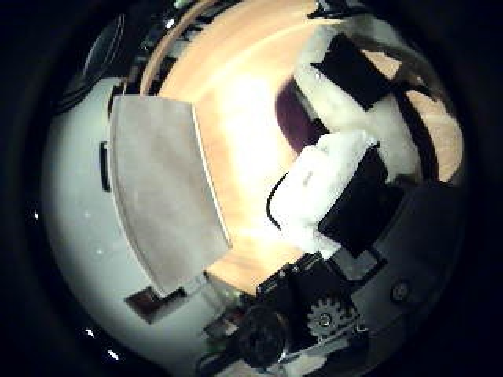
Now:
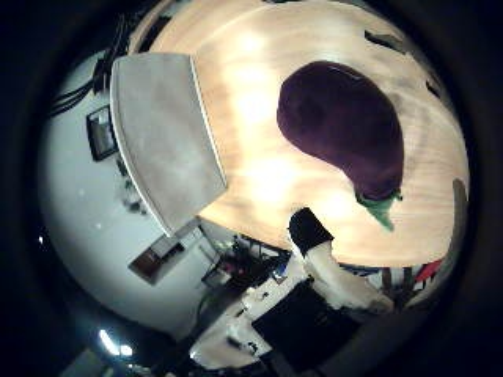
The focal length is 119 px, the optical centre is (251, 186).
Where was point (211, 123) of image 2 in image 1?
[213, 177]
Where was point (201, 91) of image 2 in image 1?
[203, 142]
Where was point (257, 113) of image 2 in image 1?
[260, 168]
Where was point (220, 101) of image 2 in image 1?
[222, 153]
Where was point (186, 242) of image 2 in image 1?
[188, 288]
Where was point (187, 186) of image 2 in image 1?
[185, 246]
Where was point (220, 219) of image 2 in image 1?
[225, 275]
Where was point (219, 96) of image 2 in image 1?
[220, 148]
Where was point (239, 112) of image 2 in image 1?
[241, 166]
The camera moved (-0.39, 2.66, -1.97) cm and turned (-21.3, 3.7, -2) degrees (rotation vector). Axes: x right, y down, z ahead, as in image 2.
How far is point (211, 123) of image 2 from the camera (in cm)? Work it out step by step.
In image 1: (213, 177)
Lens distortion: too large to triangulate
Depth by eye ≈ 20.7 cm
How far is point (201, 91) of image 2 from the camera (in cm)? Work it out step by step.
In image 1: (203, 142)
Lens distortion: too large to triangulate
Depth by eye ≈ 17.8 cm
